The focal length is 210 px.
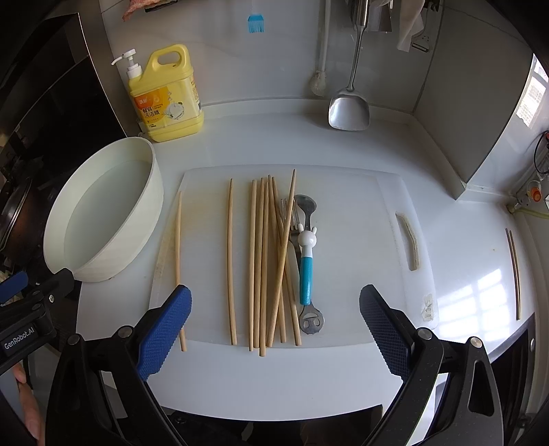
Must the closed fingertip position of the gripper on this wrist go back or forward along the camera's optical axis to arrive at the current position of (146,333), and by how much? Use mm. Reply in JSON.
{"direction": "back", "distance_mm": 64}

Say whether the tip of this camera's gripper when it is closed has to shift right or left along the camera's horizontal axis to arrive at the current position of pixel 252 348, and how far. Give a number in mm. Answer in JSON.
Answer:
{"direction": "left", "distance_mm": 26}

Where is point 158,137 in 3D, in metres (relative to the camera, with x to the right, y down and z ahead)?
(-0.266, -0.220, 0.392)

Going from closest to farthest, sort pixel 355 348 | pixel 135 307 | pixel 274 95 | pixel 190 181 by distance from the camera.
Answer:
pixel 355 348, pixel 135 307, pixel 190 181, pixel 274 95

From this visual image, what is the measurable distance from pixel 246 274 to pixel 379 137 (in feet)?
1.345

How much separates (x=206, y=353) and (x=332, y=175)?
1.022 ft

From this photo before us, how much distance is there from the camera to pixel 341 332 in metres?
0.214

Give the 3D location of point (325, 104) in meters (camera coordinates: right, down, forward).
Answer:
(0.116, -0.304, 0.417)

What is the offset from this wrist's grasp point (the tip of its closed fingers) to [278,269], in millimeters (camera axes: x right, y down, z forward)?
(2, 3, 108)

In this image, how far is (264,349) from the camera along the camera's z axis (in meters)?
0.202

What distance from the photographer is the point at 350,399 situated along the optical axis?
176 mm

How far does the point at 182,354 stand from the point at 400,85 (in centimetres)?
67.6

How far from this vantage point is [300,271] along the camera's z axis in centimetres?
23.5

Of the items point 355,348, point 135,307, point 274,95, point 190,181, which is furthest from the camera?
point 274,95

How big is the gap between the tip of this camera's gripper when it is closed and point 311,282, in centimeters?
10.8

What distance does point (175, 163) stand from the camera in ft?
1.201

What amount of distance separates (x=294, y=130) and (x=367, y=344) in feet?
1.315

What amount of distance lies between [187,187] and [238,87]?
10.62 inches

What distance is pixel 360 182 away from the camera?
31.9cm

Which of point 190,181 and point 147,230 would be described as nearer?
point 147,230

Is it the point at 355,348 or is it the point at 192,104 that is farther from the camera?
the point at 192,104

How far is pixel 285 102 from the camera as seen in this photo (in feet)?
1.370

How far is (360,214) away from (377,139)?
234mm

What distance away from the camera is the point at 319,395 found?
18.2 centimetres

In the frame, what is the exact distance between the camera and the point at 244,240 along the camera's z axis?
0.270 m

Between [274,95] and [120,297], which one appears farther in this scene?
[274,95]

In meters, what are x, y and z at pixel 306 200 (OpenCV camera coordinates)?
(0.043, -0.046, 0.284)
